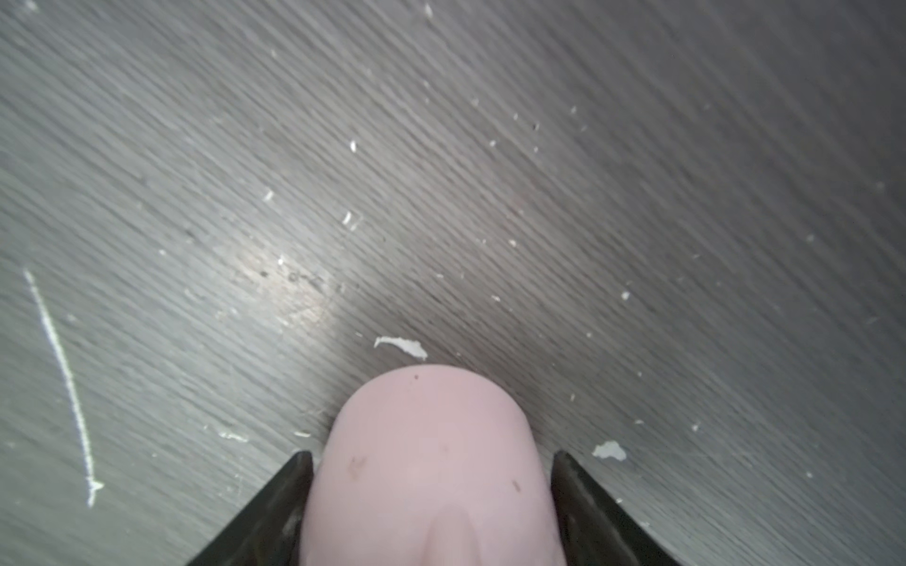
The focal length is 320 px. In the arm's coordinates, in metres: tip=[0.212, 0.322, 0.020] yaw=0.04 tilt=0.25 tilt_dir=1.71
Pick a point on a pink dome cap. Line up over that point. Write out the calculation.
Pink dome cap: at (432, 412)
Going straight down, the gripper lands at: (439, 447)
Error right in the picture ≈ -0.002 m
Error up in the picture ≈ 0.024 m
Picture right, in the arm's axes = (cos(yaw), sin(yaw)) = (cos(0.04), sin(0.04)) = (0.999, 0.040)
Picture up, in the arm's axes = (-sin(yaw), cos(yaw)) = (-0.040, 0.999)
Move = error right · picture right + error up · picture up = -0.002 · (0.999, 0.040) + 0.024 · (-0.040, 0.999) = (-0.003, 0.024) m
Goal = tip + move = (0.212, 0.322) + (-0.003, 0.024) = (0.209, 0.346) m
Distance to move = √((-0.003)² + 0.024²) = 0.024 m
Lined up before moving (within 0.02 m)? 0.024 ≥ 0.02, so no
